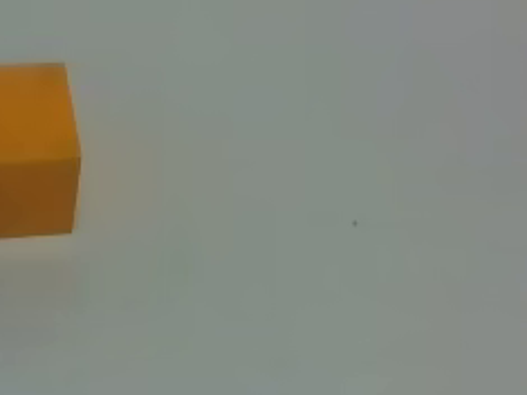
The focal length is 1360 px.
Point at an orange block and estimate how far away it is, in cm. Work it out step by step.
Location: (10, 147)
Endpoints: (8, 66), (17, 239)
Apparent span = √((17 - 8)² + (239 - 66)²) = 173 px
Physical span ≈ 5.5 cm
Depth = focal length × physical span / apparent span = 1360 × 5.5 / 173 = 43.2 cm
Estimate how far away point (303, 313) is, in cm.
43.2
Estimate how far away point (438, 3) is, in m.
0.521
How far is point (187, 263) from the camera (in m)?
0.440
